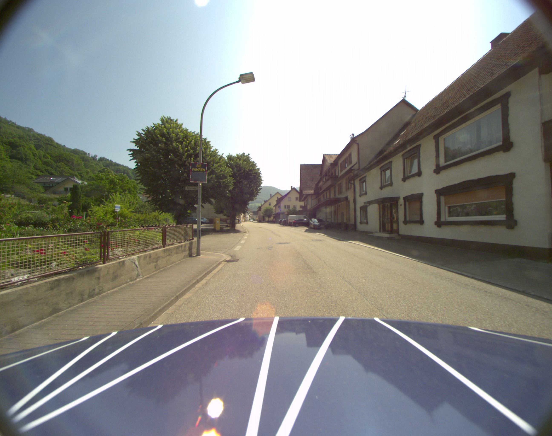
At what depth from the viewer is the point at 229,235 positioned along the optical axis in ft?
61.7

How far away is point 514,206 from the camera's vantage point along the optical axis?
6.16 metres

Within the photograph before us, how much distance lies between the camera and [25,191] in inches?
2382

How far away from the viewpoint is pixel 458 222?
8.38 metres

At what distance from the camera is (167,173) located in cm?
1515

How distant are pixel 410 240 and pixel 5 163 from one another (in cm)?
11738

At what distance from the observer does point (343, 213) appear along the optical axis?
2525cm

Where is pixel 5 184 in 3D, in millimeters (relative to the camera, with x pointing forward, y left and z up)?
(57672, 80813, 10713)

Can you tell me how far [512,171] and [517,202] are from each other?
1020 millimetres

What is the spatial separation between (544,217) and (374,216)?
1050 centimetres

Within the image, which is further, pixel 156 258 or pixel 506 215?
pixel 506 215

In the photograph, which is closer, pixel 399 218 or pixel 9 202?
pixel 9 202

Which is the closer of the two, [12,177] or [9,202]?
[9,202]

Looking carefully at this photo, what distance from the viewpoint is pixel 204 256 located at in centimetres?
852

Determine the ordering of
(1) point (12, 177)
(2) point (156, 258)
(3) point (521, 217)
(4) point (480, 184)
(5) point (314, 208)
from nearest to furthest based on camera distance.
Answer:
(2) point (156, 258), (3) point (521, 217), (4) point (480, 184), (5) point (314, 208), (1) point (12, 177)

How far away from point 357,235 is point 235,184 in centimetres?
1393

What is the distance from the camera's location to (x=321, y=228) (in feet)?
89.8

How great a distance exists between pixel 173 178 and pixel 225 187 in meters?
4.46

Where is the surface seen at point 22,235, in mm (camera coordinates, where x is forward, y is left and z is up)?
(7294, 9567, -564)

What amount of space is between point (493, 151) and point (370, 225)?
33.7ft

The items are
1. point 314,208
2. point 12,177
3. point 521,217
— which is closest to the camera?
point 521,217

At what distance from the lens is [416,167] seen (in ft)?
37.5

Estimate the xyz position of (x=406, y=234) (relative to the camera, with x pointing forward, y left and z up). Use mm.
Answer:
(11739, -7860, -895)
